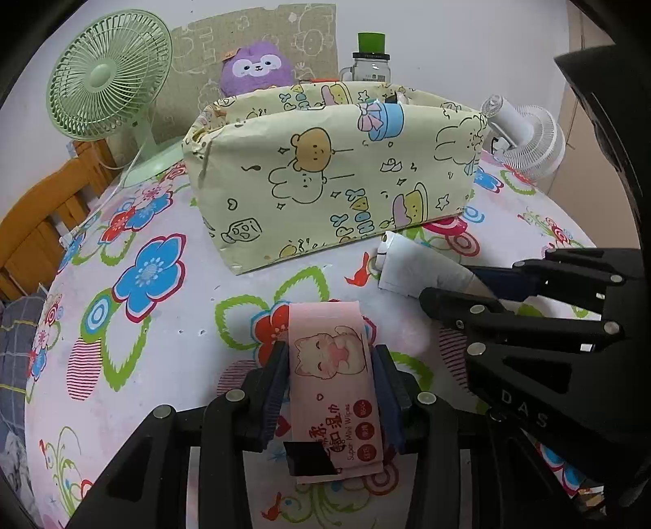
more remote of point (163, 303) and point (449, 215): Point (449, 215).
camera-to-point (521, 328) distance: 7.0 cm.
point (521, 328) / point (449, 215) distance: 13.9 cm.
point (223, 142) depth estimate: 8.9 cm.
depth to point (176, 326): 14.2 cm.
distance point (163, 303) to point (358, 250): 14.8 cm.
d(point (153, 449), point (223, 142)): 11.7 cm.
